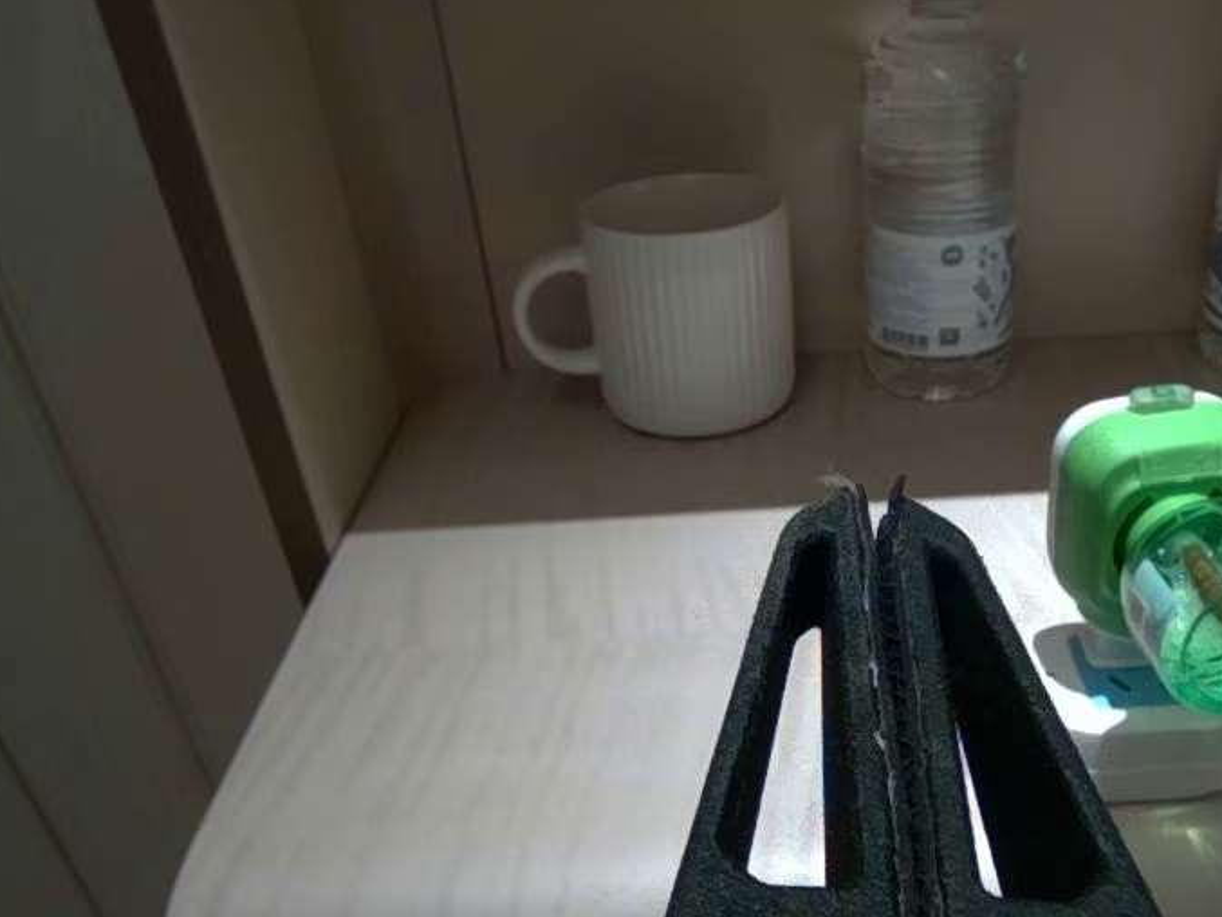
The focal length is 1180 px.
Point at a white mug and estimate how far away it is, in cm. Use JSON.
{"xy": [683, 255], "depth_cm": 48.2}
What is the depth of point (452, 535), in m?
0.479
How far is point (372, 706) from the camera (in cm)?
39.4
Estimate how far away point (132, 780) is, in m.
0.853
